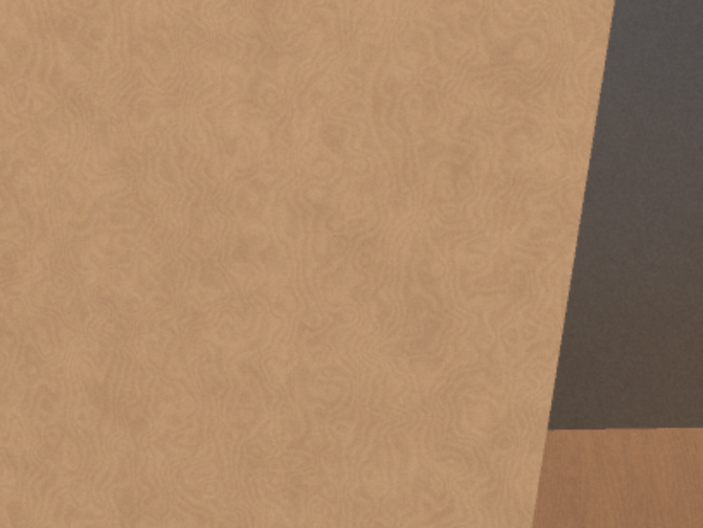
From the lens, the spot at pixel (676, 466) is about 111.8 inches away.
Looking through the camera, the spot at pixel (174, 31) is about 15.5 inches away.
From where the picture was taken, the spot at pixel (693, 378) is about 32.2 inches away.
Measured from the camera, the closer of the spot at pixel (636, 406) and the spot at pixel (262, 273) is the spot at pixel (262, 273).
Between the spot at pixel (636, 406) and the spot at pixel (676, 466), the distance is 83.8 inches.
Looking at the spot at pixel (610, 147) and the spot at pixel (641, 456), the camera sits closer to the spot at pixel (610, 147).
